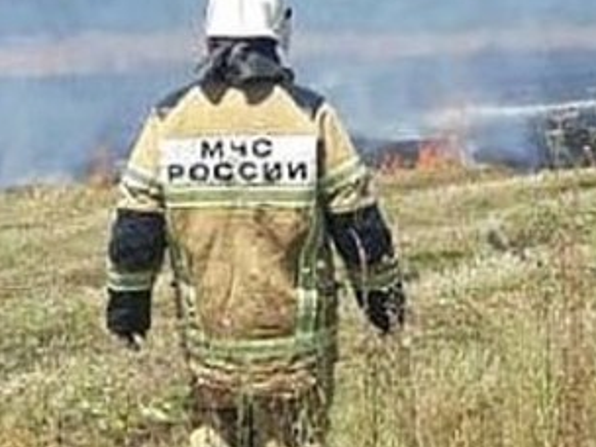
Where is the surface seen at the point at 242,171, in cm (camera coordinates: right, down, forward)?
(-14, -13, 512)

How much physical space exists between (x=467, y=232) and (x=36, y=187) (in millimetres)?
8456

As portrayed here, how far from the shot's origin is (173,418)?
272 inches

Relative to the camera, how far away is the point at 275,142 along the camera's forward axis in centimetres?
511

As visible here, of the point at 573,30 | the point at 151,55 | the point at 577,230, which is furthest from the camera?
the point at 573,30

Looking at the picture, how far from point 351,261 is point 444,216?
37.7 ft

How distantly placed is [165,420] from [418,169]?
1574cm

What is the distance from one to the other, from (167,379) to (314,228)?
2.89 metres

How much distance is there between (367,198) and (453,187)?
1449 centimetres

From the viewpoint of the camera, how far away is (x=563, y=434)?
473 centimetres

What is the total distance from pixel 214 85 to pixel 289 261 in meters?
0.48

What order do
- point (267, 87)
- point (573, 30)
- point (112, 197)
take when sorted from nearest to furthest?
point (267, 87)
point (112, 197)
point (573, 30)

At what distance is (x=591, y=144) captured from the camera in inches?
429

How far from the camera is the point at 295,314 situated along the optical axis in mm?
5170

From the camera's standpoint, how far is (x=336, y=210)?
5179 mm

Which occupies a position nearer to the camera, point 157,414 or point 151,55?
point 157,414

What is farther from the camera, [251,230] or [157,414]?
[157,414]

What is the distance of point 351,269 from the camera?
5269 millimetres

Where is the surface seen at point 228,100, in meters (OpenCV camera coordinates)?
(-0.17, -0.31, 5.14)

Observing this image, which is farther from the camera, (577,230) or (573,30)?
(573,30)

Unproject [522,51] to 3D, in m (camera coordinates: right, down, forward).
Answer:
(5.51, -4.21, 50.24)

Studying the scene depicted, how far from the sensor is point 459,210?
16.9m

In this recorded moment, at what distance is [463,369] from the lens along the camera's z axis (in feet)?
23.6
